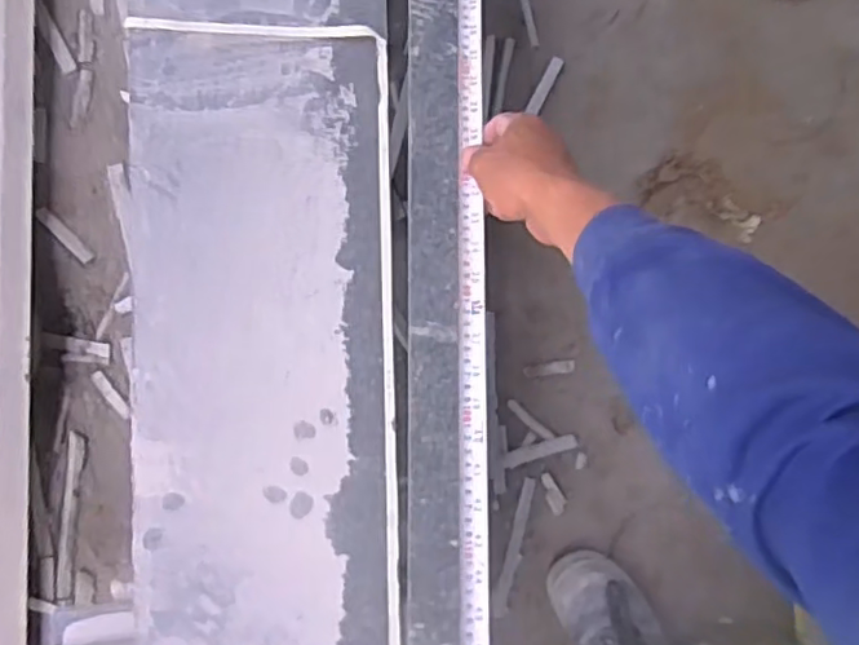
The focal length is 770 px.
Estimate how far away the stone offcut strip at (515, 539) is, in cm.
105.4
